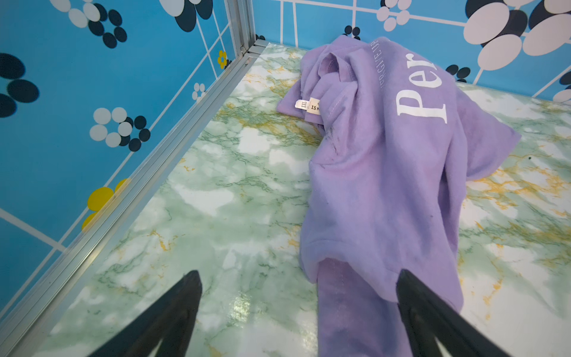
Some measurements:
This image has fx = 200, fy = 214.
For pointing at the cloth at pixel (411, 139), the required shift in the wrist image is up.
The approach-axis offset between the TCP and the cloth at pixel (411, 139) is 11.0 cm.
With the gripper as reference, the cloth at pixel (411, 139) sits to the right.
